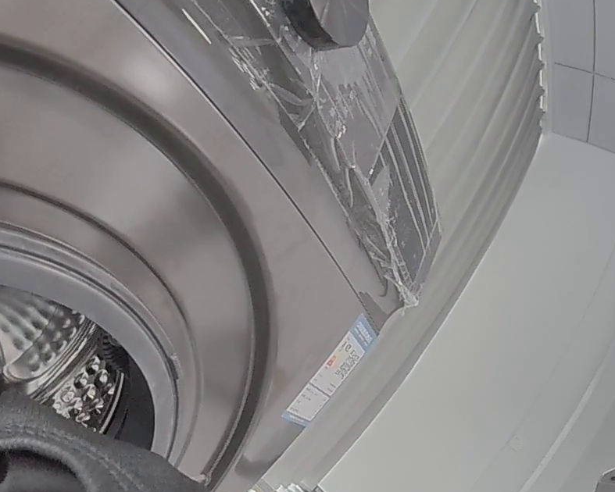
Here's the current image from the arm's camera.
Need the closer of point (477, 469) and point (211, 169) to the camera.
Point (211, 169).
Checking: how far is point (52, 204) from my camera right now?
14.3 cm.
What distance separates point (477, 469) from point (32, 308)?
243.4 cm.
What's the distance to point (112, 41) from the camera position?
12.8 cm.
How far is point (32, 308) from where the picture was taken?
41.7 cm.
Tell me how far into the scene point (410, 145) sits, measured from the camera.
31.3 cm.
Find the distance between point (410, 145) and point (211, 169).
18.0 cm.
